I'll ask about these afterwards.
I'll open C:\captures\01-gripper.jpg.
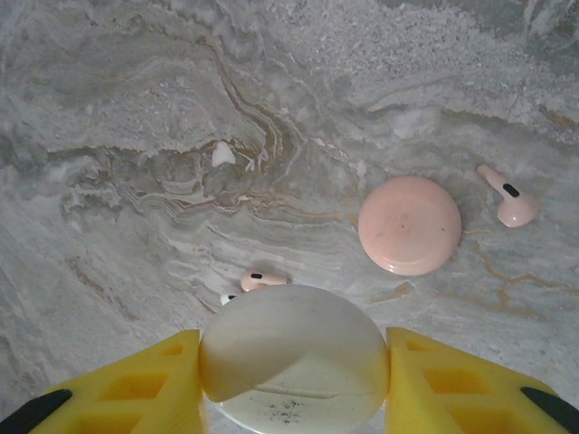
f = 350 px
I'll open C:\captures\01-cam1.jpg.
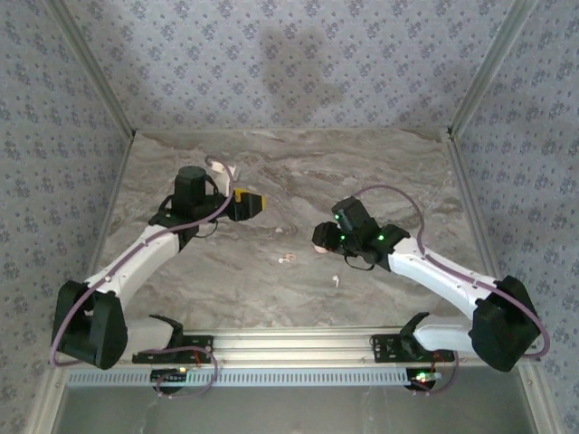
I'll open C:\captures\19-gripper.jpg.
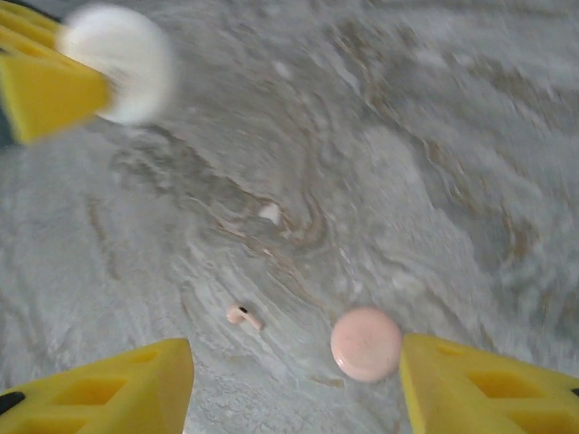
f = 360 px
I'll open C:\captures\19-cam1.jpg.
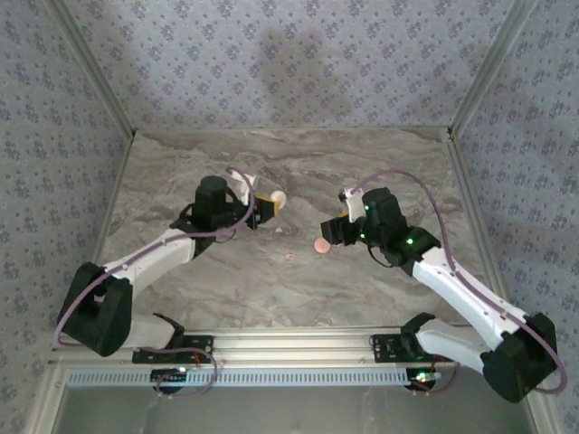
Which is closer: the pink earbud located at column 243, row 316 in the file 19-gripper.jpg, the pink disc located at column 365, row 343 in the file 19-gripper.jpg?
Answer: The pink disc, it seems.
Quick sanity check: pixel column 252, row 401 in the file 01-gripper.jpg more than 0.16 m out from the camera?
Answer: no
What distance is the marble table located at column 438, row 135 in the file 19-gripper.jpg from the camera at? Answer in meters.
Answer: Roughly 0.314 m from the viewpoint.
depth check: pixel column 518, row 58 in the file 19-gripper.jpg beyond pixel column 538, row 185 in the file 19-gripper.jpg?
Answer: yes
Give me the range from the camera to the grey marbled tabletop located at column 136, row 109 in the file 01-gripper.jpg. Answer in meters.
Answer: It's roughly 0.304 m from the lens.
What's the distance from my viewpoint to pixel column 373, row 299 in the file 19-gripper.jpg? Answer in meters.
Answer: I'd estimate 0.271 m.
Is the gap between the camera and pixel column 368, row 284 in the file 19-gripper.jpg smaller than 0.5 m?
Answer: yes
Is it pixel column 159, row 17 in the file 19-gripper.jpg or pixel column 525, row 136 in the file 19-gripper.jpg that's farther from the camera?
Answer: Pixel column 159, row 17 in the file 19-gripper.jpg is deeper.
